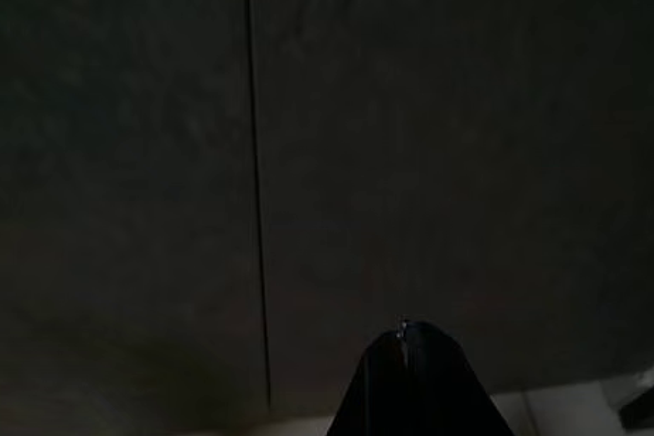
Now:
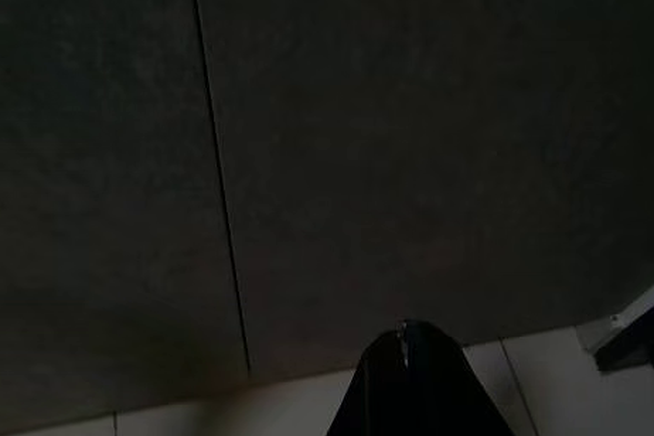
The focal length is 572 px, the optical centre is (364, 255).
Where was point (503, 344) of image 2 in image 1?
[525, 395]
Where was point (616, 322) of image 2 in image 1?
[642, 380]
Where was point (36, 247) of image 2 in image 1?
[78, 280]
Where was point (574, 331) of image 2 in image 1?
[598, 387]
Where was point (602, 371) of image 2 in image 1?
[626, 428]
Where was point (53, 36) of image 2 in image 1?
[116, 93]
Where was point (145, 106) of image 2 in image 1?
[194, 158]
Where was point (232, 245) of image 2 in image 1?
[265, 287]
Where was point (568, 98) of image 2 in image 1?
[604, 165]
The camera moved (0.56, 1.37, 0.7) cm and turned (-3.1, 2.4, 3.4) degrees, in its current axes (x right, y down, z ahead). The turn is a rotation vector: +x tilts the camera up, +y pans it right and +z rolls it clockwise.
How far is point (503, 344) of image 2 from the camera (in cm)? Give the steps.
Same point in image 1: (525, 395)
Lens distortion: small
With the camera's turn undone = (525, 395) rotated by (3.1, -2.4, -3.4) degrees = (505, 352)
Disparity in y = 352 - 344 = 8 px, too small to triangulate
Estimated depth ~ 89.3 cm
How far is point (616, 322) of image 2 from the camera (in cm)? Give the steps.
Same point in image 1: (642, 380)
Lens distortion: small
With the camera's turn undone = (642, 380) rotated by (3.1, -2.4, -3.4) degrees = (616, 330)
Disparity in y = 330 - 322 = 8 px, too small to triangulate
Estimated depth ~ 83.8 cm
